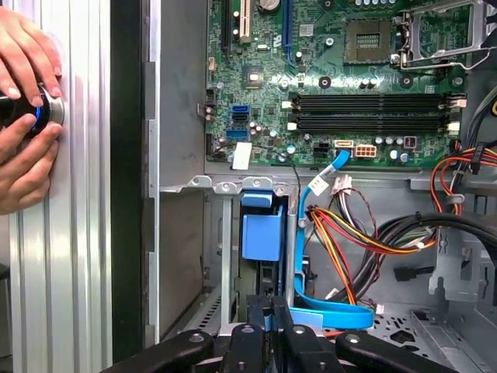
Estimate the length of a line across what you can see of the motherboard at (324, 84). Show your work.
Physical size ≈ 24.4 cm
Edge pixels: (206, 84), (463, 84)
Size in pixels = 463 − 206 = 257 px
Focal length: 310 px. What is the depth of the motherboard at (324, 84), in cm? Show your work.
Depth = focal length × physical size / size in pixels = 310 × 24.4 / 257 = 29.4 cm
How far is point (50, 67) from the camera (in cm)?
35.1
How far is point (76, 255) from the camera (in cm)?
38.4
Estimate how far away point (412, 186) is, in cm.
29.6
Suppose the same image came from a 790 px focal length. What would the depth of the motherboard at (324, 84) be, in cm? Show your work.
Depth = focal length × physical size / size in pixels = 790 × 24.4 / 257 = 75.0 cm
